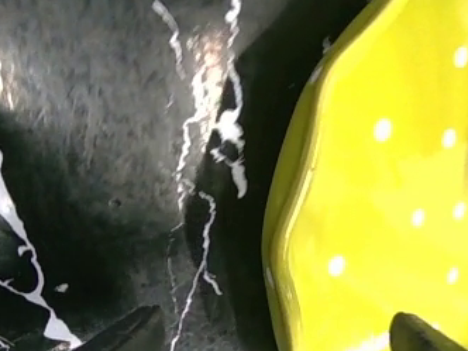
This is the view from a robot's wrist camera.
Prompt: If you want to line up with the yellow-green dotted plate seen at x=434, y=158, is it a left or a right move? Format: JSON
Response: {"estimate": "right"}

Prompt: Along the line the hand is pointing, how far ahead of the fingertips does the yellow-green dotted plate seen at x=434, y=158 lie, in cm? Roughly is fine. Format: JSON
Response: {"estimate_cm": 8}

